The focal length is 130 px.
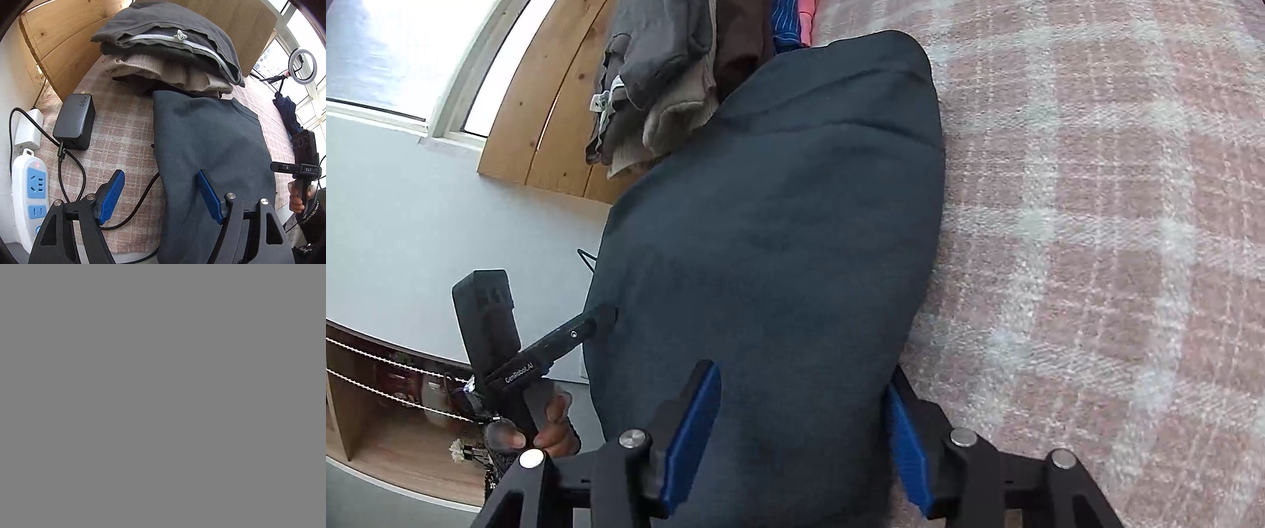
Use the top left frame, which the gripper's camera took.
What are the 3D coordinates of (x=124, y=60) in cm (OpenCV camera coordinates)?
(-4.7, -9.8, 13.6)

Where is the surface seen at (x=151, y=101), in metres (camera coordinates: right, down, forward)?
(-0.018, -0.060, 0.211)

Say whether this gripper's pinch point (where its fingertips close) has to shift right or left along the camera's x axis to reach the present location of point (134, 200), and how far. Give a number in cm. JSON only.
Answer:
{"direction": "left", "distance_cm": 3.2}

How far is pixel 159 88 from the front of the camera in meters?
0.20

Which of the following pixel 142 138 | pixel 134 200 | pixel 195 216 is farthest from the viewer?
pixel 142 138

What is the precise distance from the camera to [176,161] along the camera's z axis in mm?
126

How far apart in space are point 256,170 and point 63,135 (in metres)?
0.28

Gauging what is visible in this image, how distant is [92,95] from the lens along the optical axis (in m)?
0.19

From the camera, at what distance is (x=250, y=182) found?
148mm

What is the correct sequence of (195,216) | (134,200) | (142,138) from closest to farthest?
(195,216) < (134,200) < (142,138)

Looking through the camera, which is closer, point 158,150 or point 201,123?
point 158,150

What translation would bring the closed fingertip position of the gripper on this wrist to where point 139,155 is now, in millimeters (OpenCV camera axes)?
(-29, -9, 35)

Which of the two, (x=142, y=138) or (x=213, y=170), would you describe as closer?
(x=213, y=170)

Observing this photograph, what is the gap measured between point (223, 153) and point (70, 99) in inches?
8.61

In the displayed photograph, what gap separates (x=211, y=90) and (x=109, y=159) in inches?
7.63

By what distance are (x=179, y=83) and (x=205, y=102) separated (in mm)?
54

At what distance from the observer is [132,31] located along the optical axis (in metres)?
0.12

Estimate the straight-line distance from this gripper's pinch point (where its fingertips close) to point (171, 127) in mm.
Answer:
48

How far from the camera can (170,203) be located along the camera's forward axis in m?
0.10

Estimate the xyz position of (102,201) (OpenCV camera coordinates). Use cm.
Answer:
(-3.9, 4.3, 6.8)

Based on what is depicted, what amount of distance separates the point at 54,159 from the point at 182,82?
226mm

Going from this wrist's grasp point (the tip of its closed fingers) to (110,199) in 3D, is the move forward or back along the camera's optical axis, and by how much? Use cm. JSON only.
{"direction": "back", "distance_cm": 5.3}

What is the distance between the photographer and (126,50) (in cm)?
13.0

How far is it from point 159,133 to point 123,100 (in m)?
0.10

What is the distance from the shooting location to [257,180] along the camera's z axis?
15.2 cm

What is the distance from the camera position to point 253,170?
15.7cm
